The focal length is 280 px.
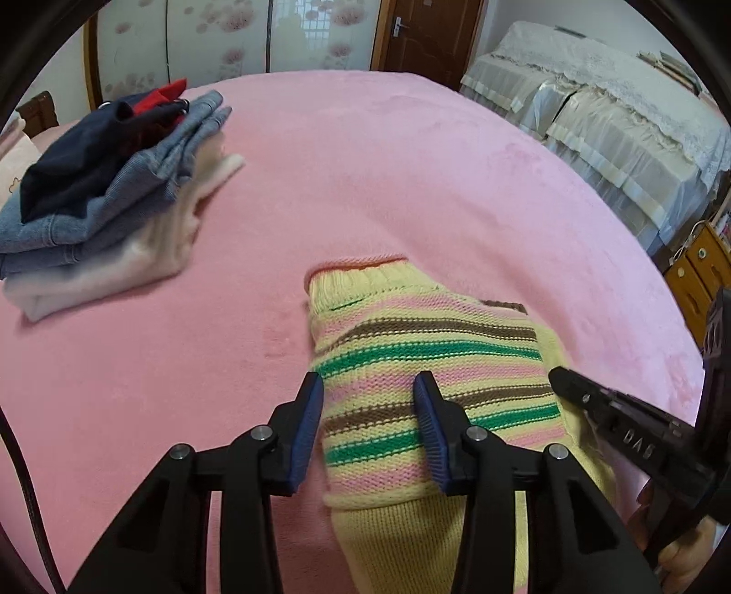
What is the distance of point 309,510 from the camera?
119 millimetres

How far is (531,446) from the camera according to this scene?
10.6cm

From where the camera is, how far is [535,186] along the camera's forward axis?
0.361 meters

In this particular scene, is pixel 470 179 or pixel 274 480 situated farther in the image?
pixel 470 179

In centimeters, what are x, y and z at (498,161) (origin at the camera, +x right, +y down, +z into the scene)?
(23.1, -25.6, 39.7)

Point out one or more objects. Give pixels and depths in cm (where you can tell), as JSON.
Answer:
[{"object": "pink bed", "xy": [389, 174], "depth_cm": 31.2}, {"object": "brown door", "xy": [424, 33]}, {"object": "sweater", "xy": [481, 372], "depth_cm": 12.3}]

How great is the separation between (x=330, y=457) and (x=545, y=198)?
442mm

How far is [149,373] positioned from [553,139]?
1428 mm

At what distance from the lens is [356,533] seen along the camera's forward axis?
8.6 centimetres

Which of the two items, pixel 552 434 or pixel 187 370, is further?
pixel 187 370

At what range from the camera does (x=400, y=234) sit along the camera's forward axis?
0.821ft

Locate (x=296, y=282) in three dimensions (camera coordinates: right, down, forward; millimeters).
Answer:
(-50, -21, 204)

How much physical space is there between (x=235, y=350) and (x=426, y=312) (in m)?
0.121

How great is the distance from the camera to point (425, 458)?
0.312 ft

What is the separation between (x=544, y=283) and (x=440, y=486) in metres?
0.244

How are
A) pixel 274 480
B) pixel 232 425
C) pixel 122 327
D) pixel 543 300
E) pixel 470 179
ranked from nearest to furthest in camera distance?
pixel 274 480, pixel 232 425, pixel 122 327, pixel 543 300, pixel 470 179

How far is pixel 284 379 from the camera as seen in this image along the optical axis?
16.0cm

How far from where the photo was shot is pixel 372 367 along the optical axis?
0.117 metres
